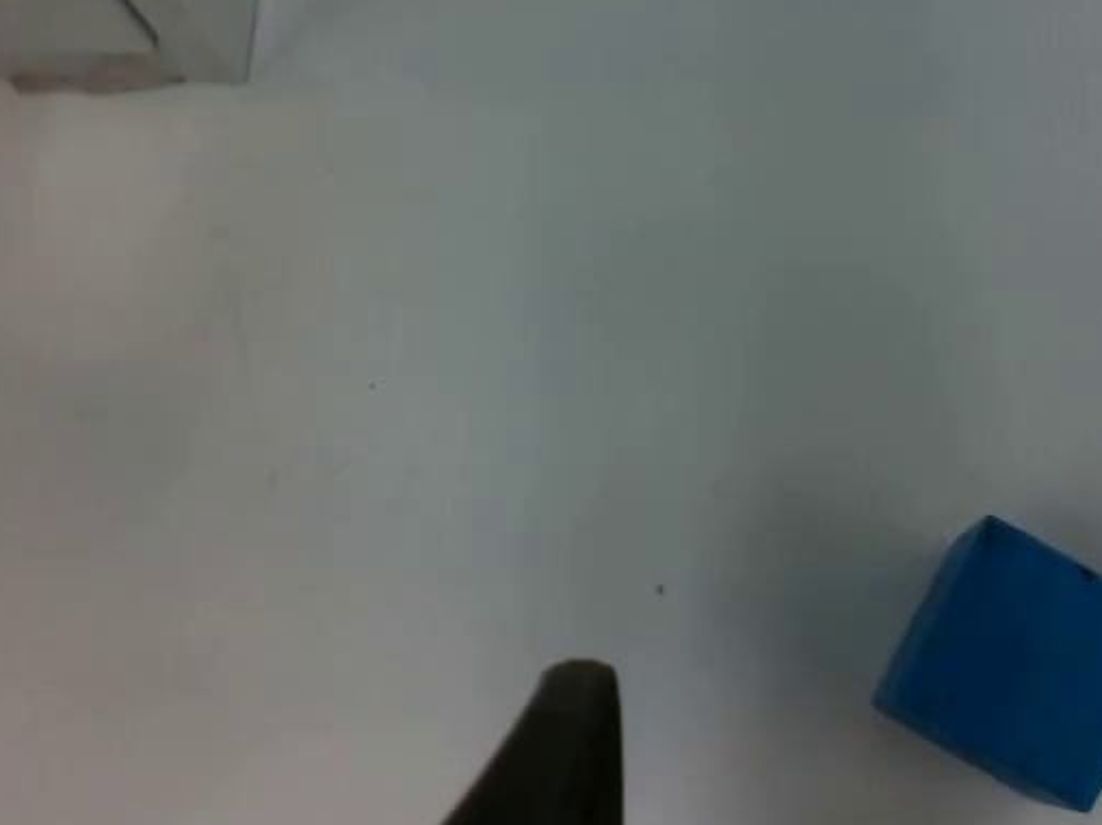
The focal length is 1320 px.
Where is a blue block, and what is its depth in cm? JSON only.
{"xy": [1022, 668], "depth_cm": 30.0}
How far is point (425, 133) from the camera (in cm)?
40.0
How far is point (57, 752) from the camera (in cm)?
35.4
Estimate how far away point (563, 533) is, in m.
0.36
